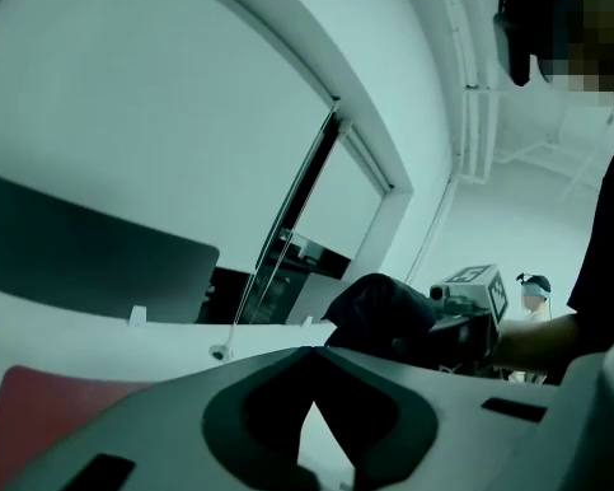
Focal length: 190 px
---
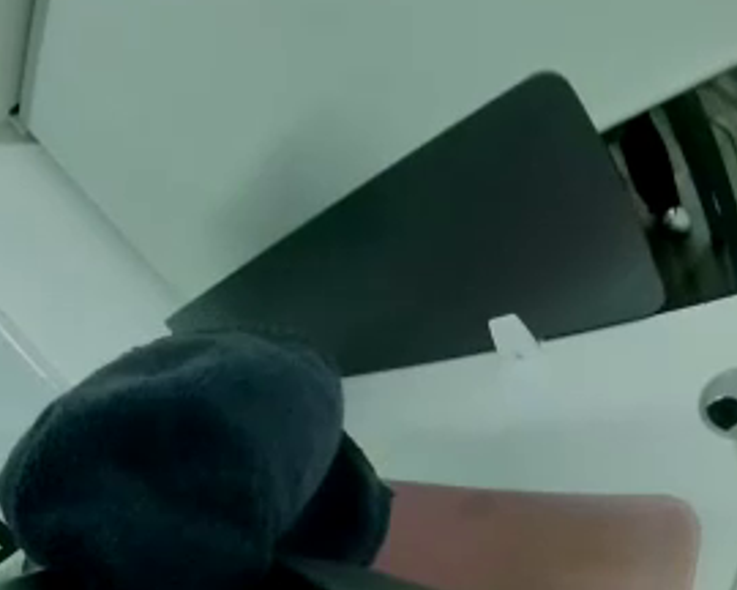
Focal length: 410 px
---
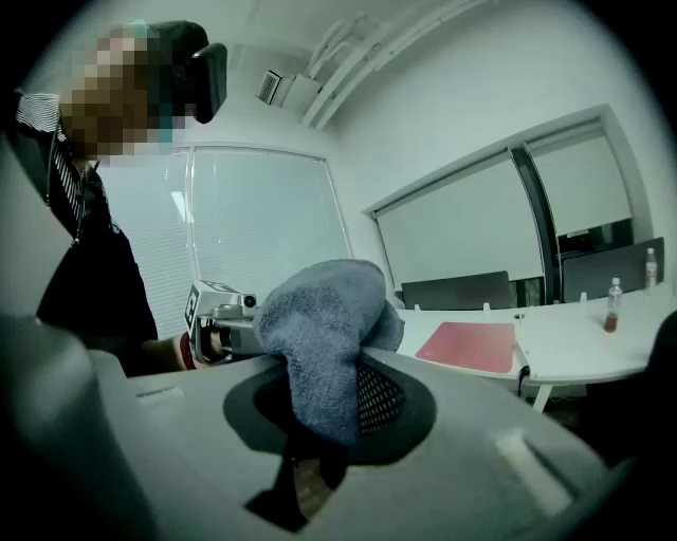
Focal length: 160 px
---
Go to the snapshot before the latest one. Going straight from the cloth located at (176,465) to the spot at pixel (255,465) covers 2 cm.
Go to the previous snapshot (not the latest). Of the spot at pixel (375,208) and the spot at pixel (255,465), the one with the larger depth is the spot at pixel (375,208).
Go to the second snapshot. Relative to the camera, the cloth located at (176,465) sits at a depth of 8 cm.
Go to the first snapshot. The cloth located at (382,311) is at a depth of 16 cm.
